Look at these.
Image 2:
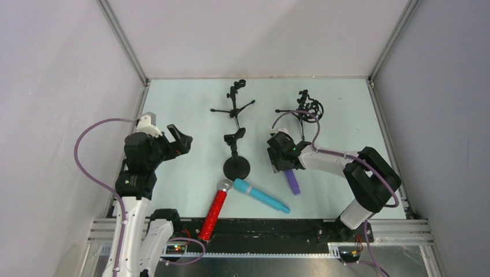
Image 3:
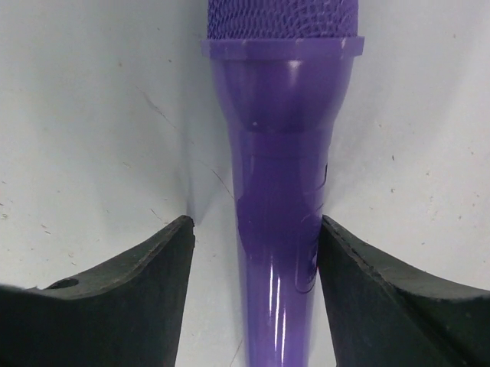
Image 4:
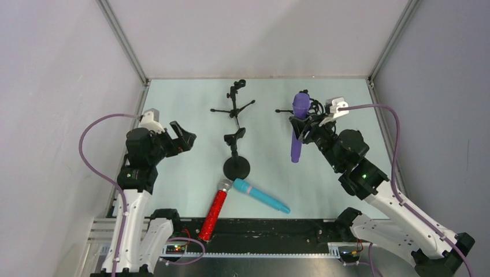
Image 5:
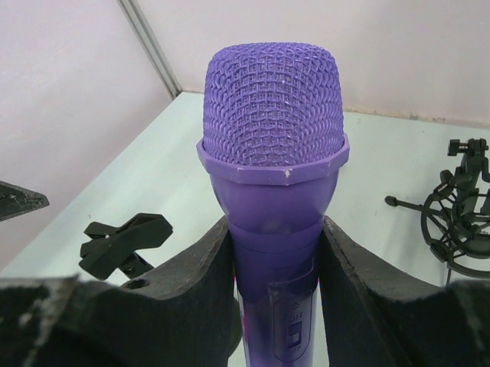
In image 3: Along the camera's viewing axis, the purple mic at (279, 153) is 98 mm out.
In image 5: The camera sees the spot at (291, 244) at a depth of 108 mm.
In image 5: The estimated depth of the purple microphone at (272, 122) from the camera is 88 mm.
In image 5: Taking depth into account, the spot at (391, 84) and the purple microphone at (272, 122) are 624 mm apart.
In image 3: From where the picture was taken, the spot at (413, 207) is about 155 mm away.
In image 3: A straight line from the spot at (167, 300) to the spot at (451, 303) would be 82 mm long.
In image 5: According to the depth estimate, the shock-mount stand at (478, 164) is 300 mm from the camera.
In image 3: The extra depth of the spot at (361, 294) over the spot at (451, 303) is 39 mm.
